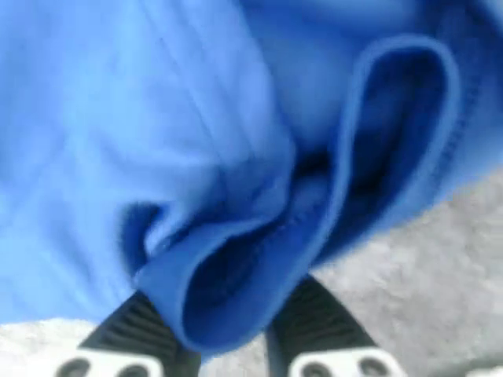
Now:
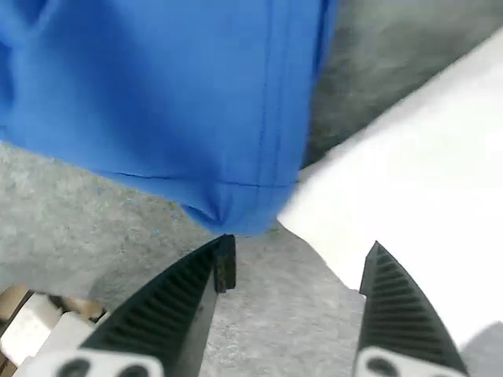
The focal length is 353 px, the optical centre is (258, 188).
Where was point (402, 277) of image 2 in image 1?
on the gripper
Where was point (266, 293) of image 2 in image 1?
out of view
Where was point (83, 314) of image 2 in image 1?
out of view
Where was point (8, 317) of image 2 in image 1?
out of view
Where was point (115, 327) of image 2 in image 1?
on the gripper
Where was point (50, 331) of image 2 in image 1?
out of view
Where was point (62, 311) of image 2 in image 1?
out of view
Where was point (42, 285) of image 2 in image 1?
out of view
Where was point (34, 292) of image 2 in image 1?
out of view
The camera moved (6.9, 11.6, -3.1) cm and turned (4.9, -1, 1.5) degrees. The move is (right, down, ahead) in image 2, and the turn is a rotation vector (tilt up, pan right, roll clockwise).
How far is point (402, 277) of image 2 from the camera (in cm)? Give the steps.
Same point in image 1: it moves with the camera, so can't triangulate
Depth by eye: about 10.4 cm
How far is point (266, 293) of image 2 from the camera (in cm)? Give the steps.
Same point in image 1: out of view, so can't triangulate
Depth by eye: about 23.9 cm
